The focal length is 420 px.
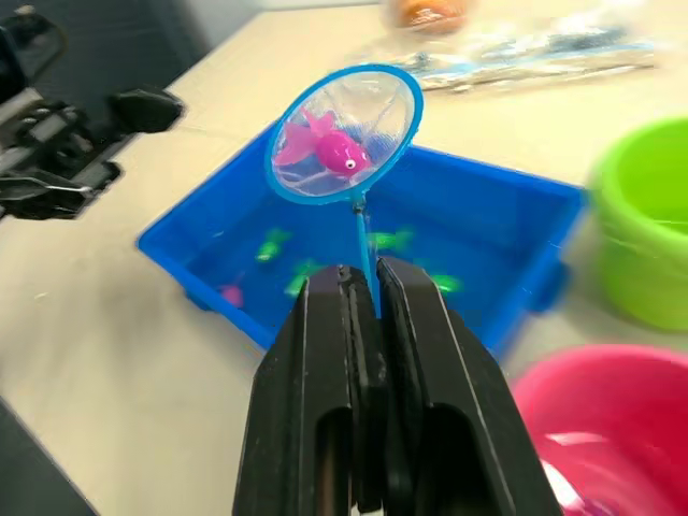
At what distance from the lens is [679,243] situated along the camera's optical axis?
0.20 metres

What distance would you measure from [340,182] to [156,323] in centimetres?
29.3

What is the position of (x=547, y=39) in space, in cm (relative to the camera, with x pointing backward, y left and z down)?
(-49.8, -24.6, -26.2)

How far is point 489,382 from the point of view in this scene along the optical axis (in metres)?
0.06

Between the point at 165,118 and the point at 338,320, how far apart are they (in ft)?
0.83

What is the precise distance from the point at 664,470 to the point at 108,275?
1.646 feet

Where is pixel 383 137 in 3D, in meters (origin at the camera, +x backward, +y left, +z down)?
(-0.178, -0.017, -0.051)

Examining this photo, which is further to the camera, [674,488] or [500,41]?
[500,41]

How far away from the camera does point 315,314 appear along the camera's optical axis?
0.07 meters

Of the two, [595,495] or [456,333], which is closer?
[456,333]

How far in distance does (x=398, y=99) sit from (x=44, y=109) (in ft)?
0.74

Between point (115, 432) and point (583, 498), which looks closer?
point (583, 498)

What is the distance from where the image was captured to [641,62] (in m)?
0.43

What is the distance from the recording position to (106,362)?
0.38 metres

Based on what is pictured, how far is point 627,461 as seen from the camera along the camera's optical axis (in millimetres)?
201

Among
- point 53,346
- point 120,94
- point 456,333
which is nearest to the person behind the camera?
point 456,333

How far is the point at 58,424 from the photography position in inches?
13.93

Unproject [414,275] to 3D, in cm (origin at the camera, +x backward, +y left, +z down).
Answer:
(-7.8, -1.3, 0.4)

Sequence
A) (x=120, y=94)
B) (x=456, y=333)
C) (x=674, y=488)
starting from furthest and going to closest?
(x=120, y=94), (x=674, y=488), (x=456, y=333)

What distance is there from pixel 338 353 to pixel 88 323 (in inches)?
17.74

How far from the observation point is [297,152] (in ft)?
0.63

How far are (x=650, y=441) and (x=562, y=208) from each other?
0.449ft

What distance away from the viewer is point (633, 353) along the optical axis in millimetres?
173
